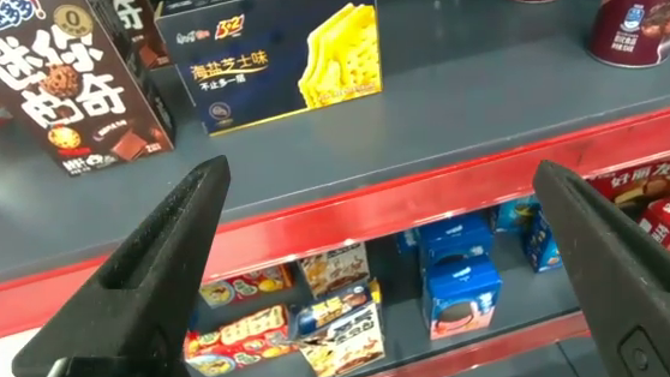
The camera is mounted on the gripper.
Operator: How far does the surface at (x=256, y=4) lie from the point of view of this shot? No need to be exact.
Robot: Around 27 cm.
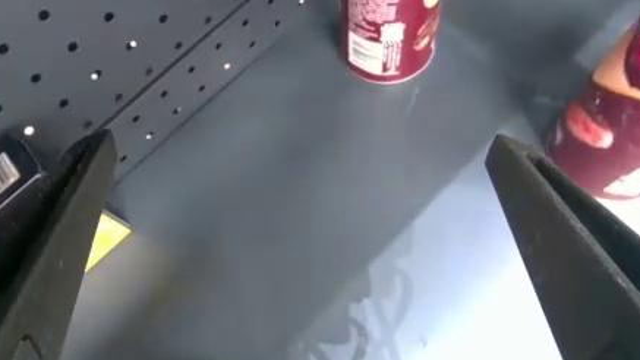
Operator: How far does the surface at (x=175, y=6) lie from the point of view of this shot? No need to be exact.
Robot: Around 25 cm.
